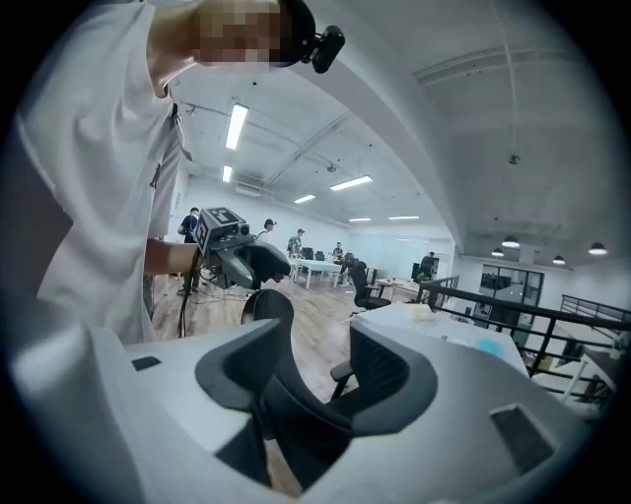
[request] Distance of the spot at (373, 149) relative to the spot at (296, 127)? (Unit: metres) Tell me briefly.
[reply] Around 1.73 metres.
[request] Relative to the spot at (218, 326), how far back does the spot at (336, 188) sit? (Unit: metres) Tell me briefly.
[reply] 1.93 metres behind.
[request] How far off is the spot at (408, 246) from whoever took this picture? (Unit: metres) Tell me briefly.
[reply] Looks like 5.44 metres.
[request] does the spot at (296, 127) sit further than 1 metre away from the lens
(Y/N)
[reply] Y
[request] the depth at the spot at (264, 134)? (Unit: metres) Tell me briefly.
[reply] 2.63 metres or so.
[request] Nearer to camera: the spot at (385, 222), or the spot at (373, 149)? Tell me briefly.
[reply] The spot at (373, 149) sits closer.
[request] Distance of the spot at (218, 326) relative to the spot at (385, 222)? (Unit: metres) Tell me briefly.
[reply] roughly 6.66 metres
